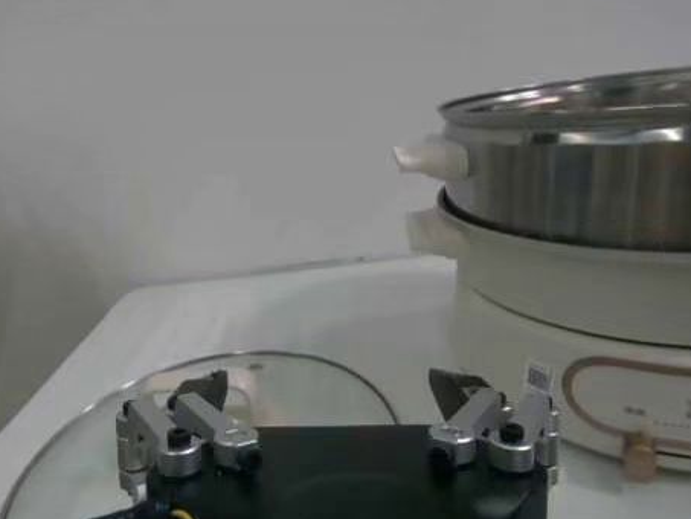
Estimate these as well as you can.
Where in the image do you see the steamer, and how far from the camera (in inches)? Return JSON.

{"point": [635, 167], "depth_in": 10}

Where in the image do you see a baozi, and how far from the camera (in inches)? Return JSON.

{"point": null, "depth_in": null}

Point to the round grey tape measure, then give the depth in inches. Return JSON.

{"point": null, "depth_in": null}

